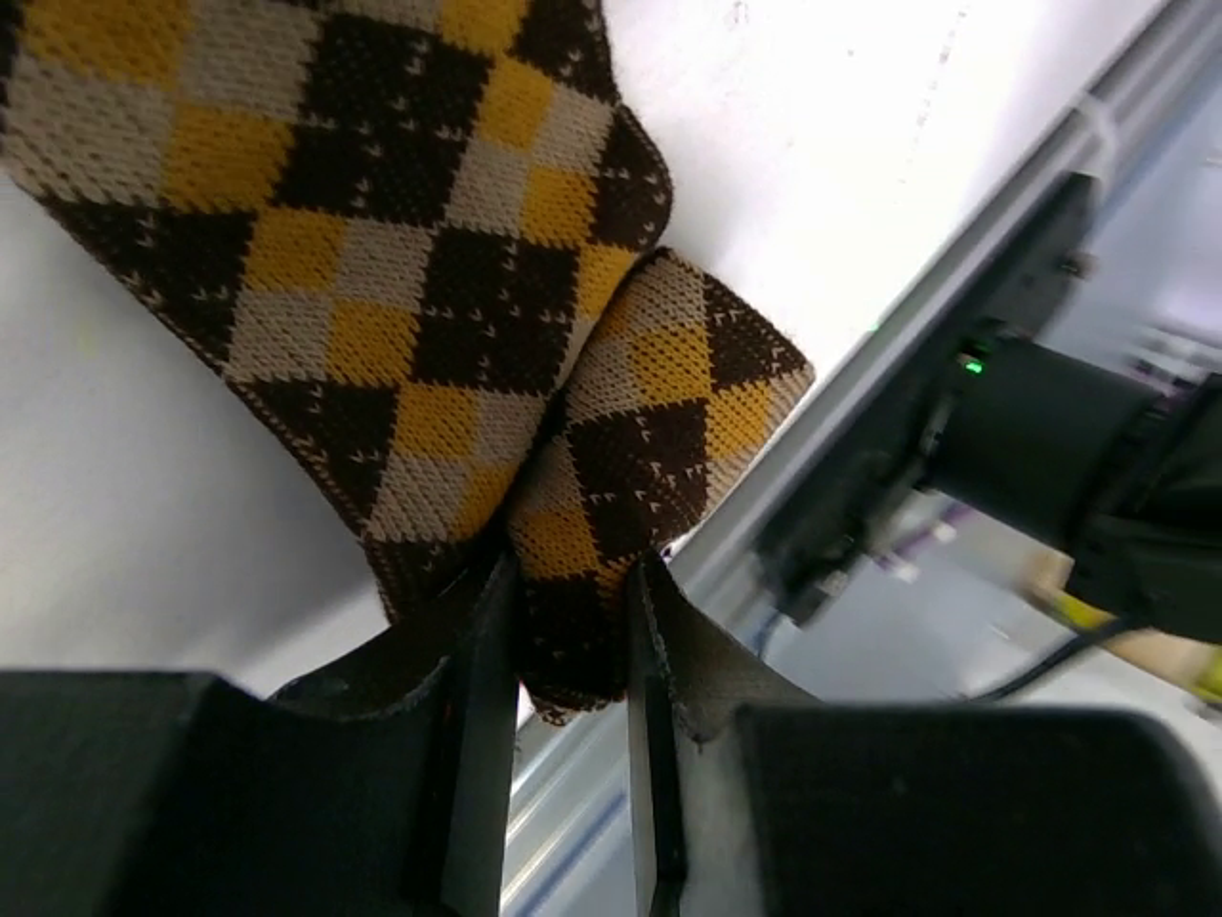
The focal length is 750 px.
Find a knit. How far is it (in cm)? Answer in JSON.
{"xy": [388, 209], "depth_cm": 10.2}
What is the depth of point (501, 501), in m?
0.127
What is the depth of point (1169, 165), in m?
0.366
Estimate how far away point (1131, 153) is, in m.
0.326
